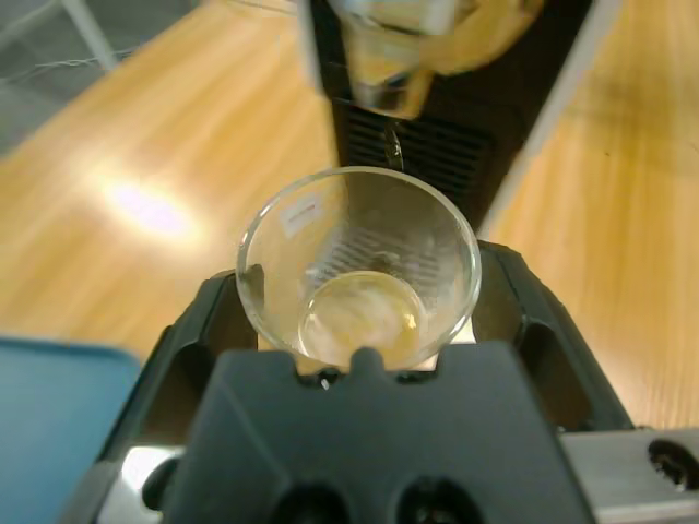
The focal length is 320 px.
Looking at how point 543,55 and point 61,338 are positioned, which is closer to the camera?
point 543,55

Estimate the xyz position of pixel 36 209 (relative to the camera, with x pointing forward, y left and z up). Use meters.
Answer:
(0.261, 0.264, 0.061)

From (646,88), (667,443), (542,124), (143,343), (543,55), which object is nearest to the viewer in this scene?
(667,443)

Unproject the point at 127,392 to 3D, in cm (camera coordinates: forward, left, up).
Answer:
(19.2, 13.7, -6.5)

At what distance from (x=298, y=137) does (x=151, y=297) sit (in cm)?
18.4

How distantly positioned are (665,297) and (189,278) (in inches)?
13.18

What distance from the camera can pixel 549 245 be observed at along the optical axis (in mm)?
242

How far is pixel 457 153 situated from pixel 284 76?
278 millimetres

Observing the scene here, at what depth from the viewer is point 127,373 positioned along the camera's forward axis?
0.646ft

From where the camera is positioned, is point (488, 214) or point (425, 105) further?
point (488, 214)

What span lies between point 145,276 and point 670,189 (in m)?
0.42

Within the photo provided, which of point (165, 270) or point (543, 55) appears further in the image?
point (165, 270)

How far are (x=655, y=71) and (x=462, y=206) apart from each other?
1.261ft

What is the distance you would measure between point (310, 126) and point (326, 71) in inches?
7.18

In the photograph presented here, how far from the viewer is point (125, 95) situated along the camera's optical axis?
0.33m

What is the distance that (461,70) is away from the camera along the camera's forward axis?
0.11 m

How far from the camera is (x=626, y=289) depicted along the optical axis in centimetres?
22.5

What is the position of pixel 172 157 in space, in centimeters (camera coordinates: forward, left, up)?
(28.6, 16.3, 11.1)

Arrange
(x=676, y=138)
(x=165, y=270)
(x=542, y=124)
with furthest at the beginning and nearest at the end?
(x=676, y=138) → (x=165, y=270) → (x=542, y=124)

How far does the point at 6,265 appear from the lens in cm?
23.6

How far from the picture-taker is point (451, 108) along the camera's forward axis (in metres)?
0.13

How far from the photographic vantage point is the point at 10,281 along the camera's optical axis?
23.1 cm

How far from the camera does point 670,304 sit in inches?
8.66
